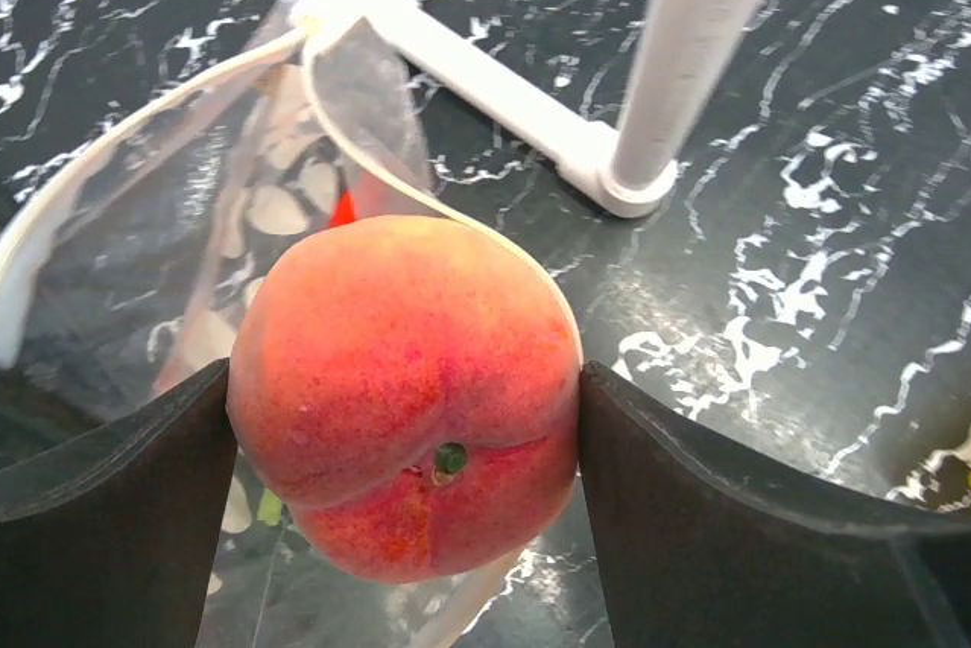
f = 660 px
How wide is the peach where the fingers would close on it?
66 millimeters or so.
